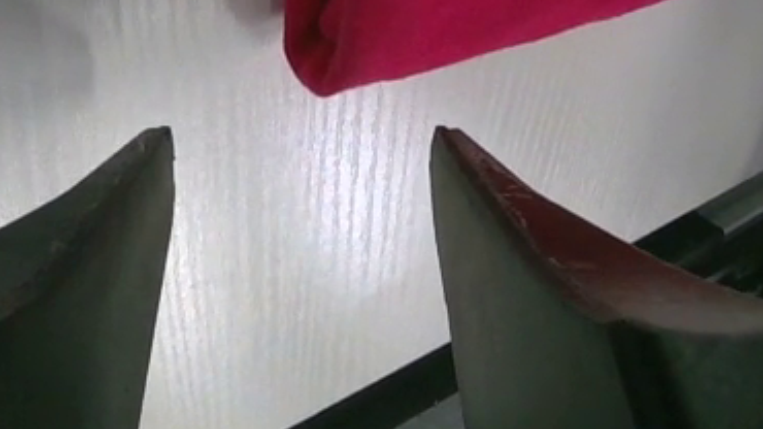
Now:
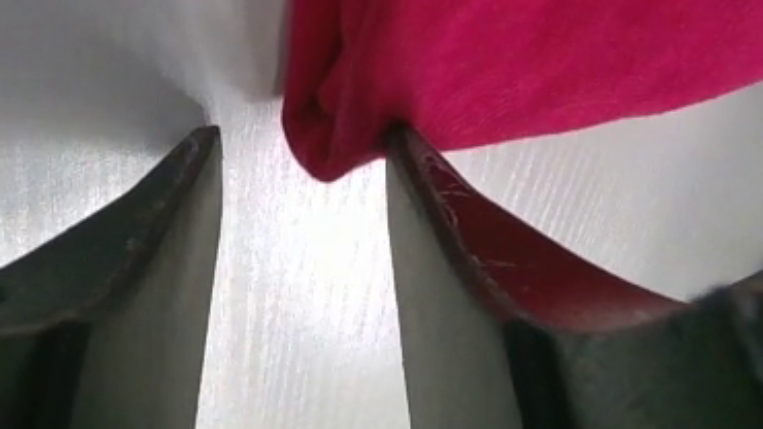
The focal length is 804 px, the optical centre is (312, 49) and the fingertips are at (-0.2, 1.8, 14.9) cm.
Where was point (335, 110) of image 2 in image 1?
[335, 37]
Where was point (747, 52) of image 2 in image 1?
out of view
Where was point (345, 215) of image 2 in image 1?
[347, 133]
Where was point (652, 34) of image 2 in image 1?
out of view
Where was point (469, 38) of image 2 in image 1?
out of view
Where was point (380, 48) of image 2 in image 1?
out of view
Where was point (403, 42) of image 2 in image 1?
out of view
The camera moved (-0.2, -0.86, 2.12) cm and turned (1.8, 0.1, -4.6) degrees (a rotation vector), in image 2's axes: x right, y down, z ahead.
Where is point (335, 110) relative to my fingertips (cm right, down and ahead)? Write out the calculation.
Same point in image 1: (335, 37)
Lens distortion: small
Without the rotation = (335, 37) rotated by (-1.8, -0.1, 4.6) degrees = (333, 64)
Shift in y = 64 - 110 = -46 px
Pixels from centre = 64 - 49 = 15 px
Depth = (focal length · move down - pixels from centre · move ahead) / shift = (804 · (-0.86) - 15 · 2.12) / (-46) = (-691.44 - 31.8) / (-46) = -723.24 / (-46) = 15.7 cm
Right of the camera = (x - centre x) · depth / focal length = (335 - 312) · 15.7 / 804 = 0.4 cm
Down from the camera = (y - centre y) · depth / focal length = (110 - 49) · 15.7 / 804 = 1.2 cm
Offset = (right, down, depth) - fingertips = (0.4, 1.2, 15.7) - (-0.2, 1.8, 14.9) = (0.6, -0.6, 0.8) cm
Between the fingers? maybe
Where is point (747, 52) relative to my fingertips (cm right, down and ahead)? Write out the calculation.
Same point in image 1: out of view, so can't triangulate
Depth ≈ 19.5 cm
Right of the camera ≈ 10.7 cm
Down from the camera ≈ 0.1 cm
Offset = (right, down, depth) - fingertips = (10.7, 0.1, 19.5) - (-0.2, 1.8, 14.9) = (10.9, -1.7, 4.6) cm
Between the fingers? no
